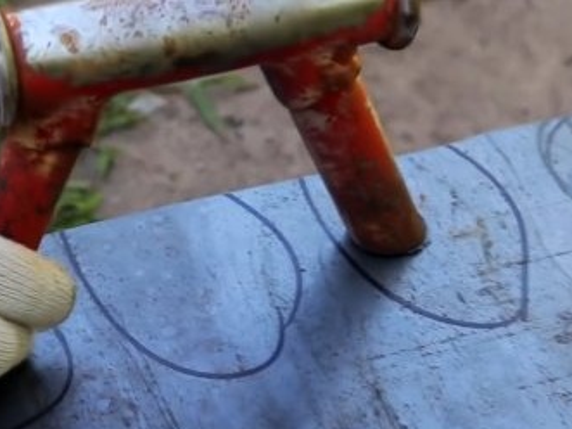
The physical width of the rusty metal tube at pixel (349, 147) comes out to 3 cm.
The object referred to as the rusty metal tube at pixel (349, 147) is roughly 8 cm long.
